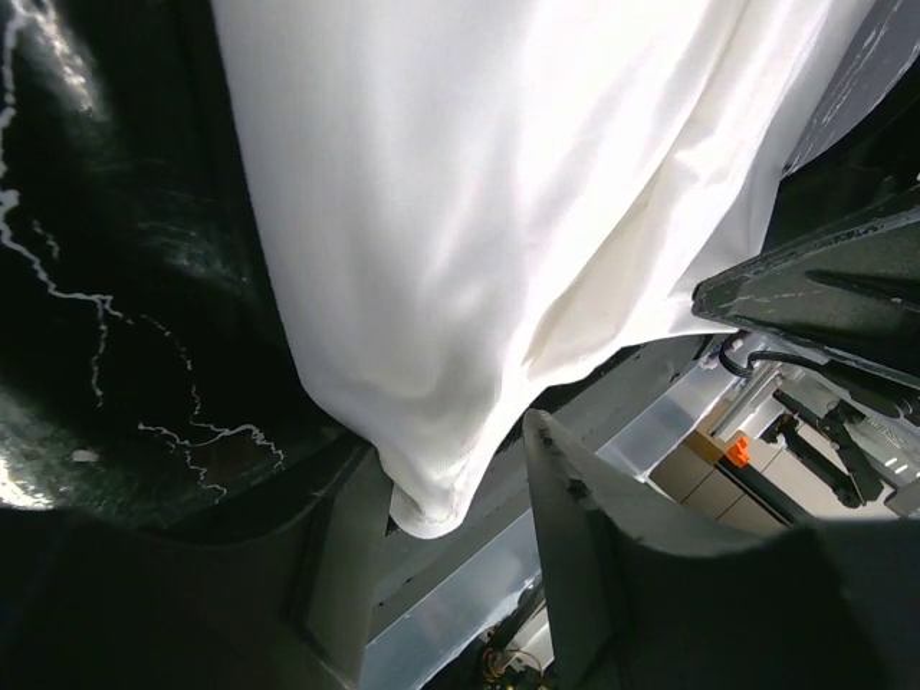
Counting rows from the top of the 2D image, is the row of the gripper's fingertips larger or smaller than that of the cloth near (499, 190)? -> Larger.
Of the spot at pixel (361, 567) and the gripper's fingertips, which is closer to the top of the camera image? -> The gripper's fingertips.
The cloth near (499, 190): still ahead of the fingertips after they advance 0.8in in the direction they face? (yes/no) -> No.
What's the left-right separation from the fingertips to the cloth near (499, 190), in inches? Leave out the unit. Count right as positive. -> 0.4
